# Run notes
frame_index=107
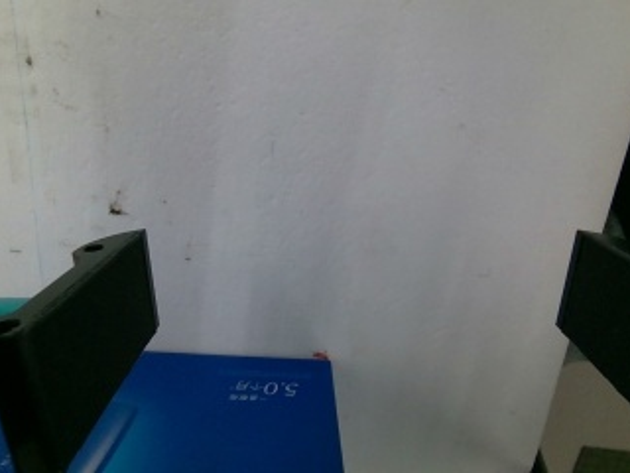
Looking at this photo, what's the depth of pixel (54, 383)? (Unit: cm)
6 centimeters.
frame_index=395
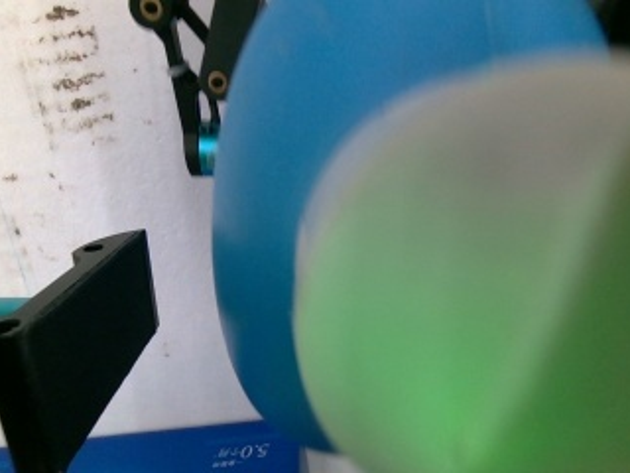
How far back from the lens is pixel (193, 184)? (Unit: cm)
25 centimeters.
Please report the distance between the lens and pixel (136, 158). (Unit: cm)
24 centimeters.
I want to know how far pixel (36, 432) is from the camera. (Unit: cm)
6 centimeters.
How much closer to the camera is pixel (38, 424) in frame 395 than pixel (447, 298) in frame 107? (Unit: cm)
18 centimeters.
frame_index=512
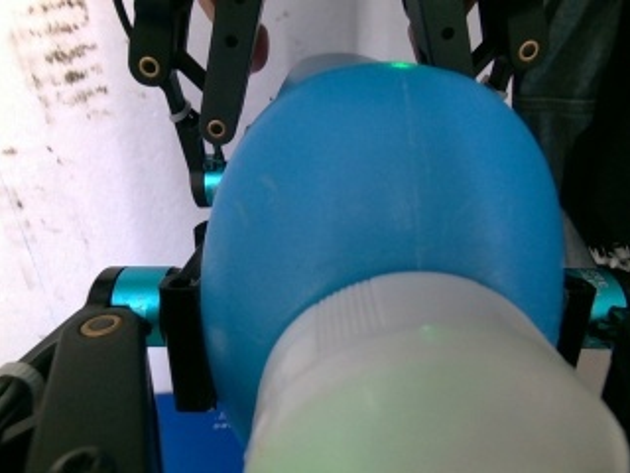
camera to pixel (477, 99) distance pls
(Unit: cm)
8 centimeters.
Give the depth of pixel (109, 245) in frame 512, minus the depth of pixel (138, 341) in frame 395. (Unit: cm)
17 centimeters.
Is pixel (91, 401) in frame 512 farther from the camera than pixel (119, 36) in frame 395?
No.
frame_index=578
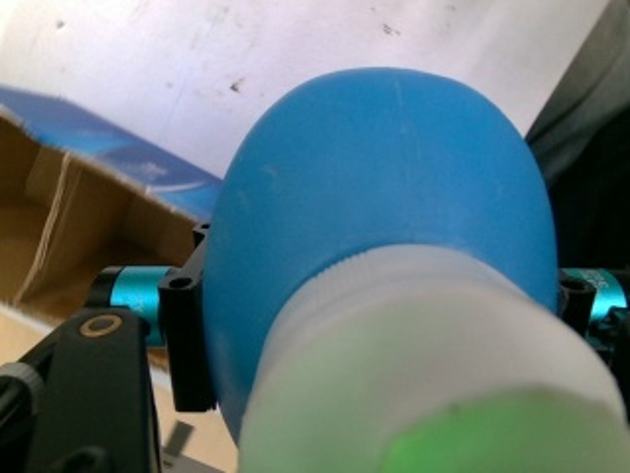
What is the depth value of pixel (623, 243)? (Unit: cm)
44 centimeters.
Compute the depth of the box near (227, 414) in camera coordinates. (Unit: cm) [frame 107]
19 centimeters.
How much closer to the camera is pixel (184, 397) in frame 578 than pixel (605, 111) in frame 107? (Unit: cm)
11 centimeters.
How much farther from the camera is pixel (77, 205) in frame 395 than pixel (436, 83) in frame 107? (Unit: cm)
5 centimeters.
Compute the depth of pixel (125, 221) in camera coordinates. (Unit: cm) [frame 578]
40 centimeters.
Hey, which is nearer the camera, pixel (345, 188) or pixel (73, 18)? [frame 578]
Pixel (345, 188).
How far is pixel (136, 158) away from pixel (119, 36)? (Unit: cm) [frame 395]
6 centimeters.
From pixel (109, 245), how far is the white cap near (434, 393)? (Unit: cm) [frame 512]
26 centimeters.
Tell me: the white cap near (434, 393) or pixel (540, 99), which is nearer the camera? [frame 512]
The white cap near (434, 393).
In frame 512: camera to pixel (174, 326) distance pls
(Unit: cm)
10 centimeters.
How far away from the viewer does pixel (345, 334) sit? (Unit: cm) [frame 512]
6 centimeters.
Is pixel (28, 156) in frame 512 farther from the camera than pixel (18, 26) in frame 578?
No.
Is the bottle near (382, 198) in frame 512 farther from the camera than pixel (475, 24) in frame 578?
No.
